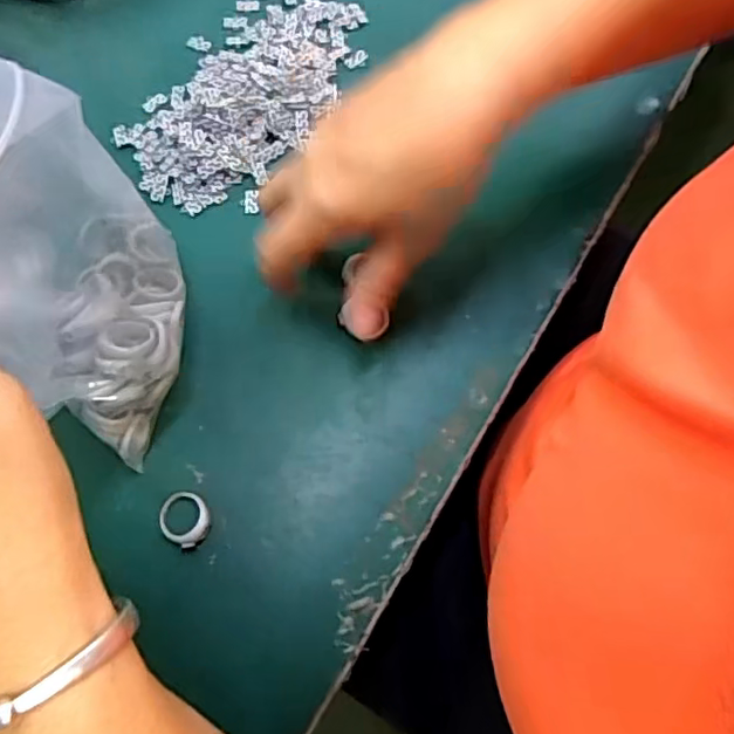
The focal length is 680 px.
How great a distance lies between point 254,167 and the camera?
383mm

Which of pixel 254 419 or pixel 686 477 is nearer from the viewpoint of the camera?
pixel 686 477

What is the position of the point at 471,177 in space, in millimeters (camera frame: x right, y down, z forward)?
(39, -76, 272)

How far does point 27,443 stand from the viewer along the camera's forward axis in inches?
6.28

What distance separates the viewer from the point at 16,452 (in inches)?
6.08

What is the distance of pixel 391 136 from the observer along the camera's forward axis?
26.9cm

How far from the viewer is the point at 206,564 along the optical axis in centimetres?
31.5

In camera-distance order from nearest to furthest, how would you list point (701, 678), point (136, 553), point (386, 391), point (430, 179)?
1. point (701, 678)
2. point (430, 179)
3. point (136, 553)
4. point (386, 391)

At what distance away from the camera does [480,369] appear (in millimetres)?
353

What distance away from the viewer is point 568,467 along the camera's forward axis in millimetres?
247

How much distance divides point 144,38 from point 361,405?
0.907 ft

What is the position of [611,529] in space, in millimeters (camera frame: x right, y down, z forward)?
(70, 47, 209)

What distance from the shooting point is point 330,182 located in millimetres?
277

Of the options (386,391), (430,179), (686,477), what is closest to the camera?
(686,477)

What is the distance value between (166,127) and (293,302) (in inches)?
5.36

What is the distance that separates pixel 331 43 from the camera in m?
0.41

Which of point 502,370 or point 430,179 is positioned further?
point 502,370

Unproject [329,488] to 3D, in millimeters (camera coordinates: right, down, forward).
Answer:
(-21, 59, 331)

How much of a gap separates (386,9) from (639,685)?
0.40 meters

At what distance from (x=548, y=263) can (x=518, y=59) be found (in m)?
0.14

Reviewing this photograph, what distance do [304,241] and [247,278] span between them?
0.251 ft

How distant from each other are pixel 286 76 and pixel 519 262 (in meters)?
0.18
